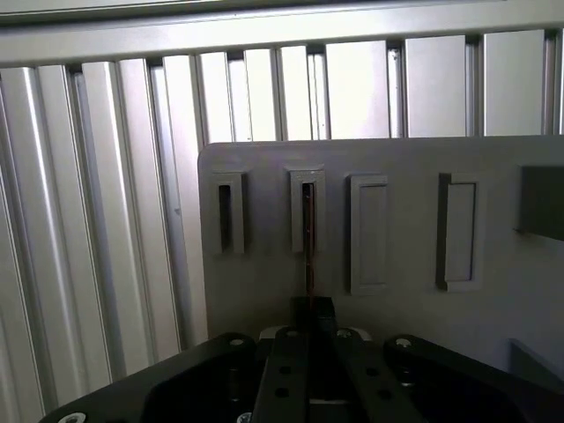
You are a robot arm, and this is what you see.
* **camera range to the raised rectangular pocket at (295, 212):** 0.162 meters.
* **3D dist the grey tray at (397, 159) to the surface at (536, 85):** 0.082 meters.
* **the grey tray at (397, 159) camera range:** 0.167 meters.
